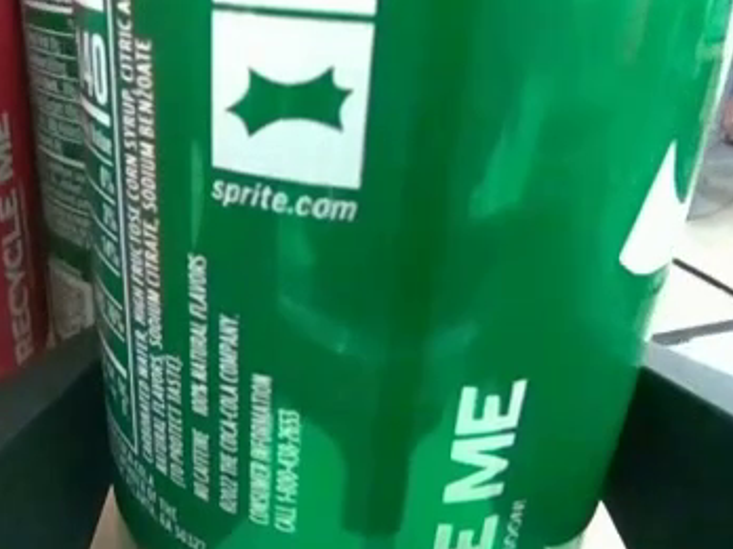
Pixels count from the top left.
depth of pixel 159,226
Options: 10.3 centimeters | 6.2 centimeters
6.2 centimeters
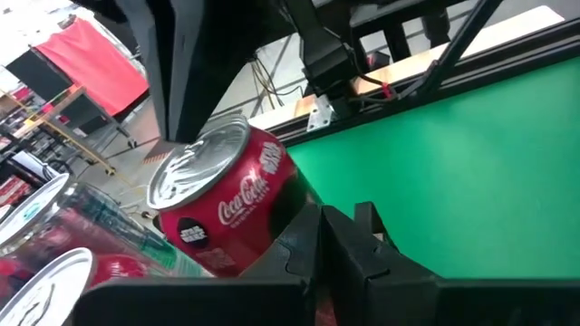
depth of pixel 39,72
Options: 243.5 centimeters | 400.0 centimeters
400.0 centimeters
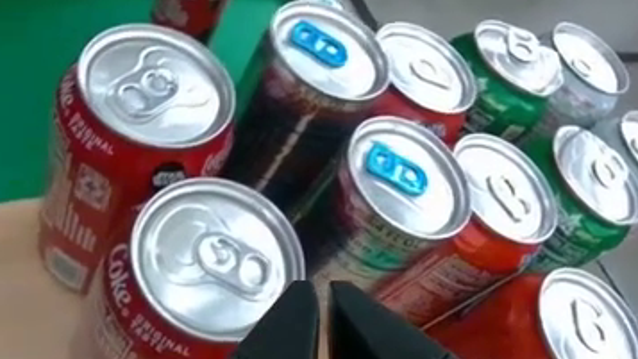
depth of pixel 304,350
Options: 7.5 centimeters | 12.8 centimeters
7.5 centimeters
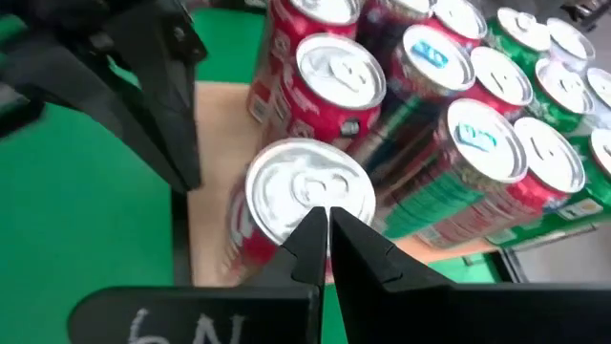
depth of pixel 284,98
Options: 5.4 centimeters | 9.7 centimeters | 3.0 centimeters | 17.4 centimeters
17.4 centimeters
